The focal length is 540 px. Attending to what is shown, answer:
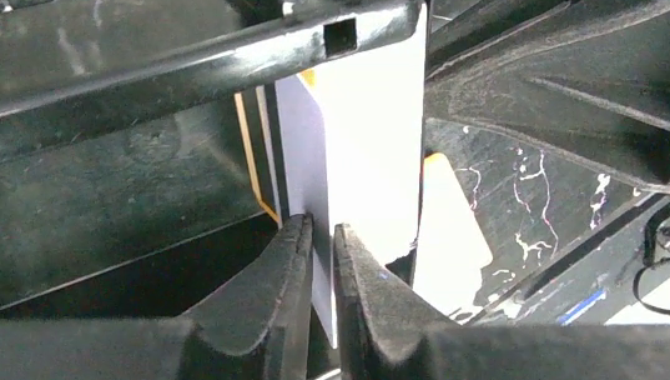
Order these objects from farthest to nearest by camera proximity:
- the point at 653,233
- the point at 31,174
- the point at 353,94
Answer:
1. the point at 653,233
2. the point at 31,174
3. the point at 353,94

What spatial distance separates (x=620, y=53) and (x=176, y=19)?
0.364ft

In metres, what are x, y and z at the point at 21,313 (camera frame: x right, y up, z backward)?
(-0.108, -0.042, -0.186)

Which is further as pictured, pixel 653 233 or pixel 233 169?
pixel 653 233

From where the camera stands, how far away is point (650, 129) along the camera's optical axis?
0.155m

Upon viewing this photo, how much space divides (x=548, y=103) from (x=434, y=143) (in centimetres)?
9.2

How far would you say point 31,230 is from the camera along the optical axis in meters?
0.178

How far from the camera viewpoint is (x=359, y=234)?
0.523 ft

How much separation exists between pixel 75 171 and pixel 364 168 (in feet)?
0.320

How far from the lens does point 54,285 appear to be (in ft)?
0.632

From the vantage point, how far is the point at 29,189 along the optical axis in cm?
17.0

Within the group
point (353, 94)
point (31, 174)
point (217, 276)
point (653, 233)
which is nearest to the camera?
point (353, 94)

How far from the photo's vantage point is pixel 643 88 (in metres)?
0.144

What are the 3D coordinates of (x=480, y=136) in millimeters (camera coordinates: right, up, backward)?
(71, 26, -261)

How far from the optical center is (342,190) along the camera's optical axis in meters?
0.140

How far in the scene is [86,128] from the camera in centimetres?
8.7

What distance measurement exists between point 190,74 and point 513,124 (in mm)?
111

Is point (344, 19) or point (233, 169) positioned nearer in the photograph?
point (344, 19)

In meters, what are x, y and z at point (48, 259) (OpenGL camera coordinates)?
(-0.099, -0.024, -0.186)

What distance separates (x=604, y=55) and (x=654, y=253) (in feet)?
1.170

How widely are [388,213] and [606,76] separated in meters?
0.071

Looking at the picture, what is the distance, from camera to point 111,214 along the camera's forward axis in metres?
0.188

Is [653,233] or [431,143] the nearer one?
[431,143]
